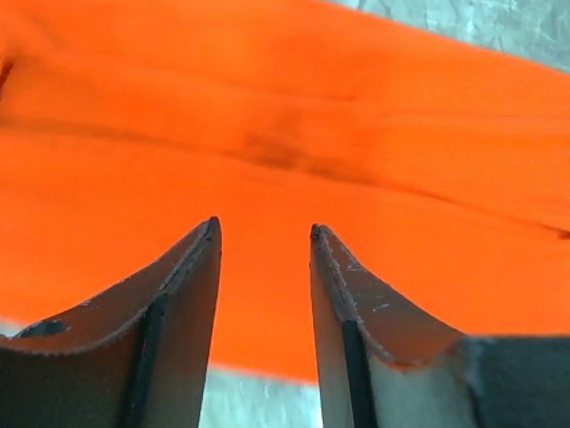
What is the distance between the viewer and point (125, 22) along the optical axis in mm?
295

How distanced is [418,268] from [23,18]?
0.267 m

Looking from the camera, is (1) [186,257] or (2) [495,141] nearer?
(1) [186,257]

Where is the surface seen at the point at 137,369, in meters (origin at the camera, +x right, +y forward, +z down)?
(-0.020, 0.074, 0.021)

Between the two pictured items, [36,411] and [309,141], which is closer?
[36,411]

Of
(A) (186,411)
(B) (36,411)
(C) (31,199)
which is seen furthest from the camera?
(C) (31,199)

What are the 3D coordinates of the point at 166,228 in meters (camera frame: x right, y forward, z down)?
(-0.066, 0.294, 0.008)

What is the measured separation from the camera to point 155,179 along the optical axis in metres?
0.293

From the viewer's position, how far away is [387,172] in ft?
1.027

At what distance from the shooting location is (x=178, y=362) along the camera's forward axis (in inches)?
3.89

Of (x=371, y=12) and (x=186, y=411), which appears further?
(x=371, y=12)

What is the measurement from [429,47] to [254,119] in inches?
4.76

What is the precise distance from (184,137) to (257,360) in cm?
13.1

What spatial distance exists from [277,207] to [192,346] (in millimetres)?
191

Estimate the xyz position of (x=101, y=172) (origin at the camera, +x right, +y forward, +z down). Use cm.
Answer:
(-10.1, 28.8, -2.3)

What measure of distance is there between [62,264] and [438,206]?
217 mm

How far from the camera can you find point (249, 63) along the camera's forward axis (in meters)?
0.305

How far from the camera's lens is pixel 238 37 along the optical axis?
306 millimetres

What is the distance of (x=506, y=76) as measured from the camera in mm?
328

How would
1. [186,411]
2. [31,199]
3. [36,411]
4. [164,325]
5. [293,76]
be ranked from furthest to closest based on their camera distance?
1. [293,76]
2. [31,199]
3. [186,411]
4. [164,325]
5. [36,411]

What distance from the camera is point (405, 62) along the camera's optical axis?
320mm

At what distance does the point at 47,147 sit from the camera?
0.932 ft

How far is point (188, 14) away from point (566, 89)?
0.243 m
